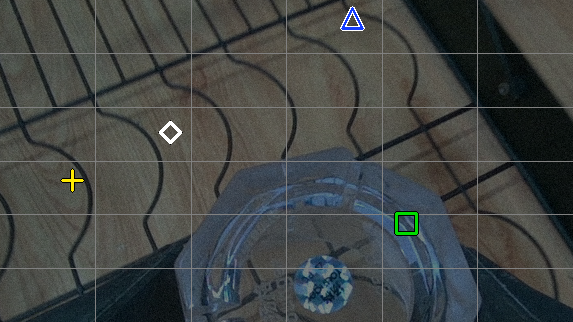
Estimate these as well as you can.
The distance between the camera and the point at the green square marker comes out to 116 mm.
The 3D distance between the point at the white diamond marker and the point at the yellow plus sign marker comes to 56 mm.
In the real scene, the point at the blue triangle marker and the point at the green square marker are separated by 226 mm, point to point.
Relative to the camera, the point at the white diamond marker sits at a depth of 288 mm.
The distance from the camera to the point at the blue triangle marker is 319 mm.
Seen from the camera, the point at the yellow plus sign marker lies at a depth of 277 mm.
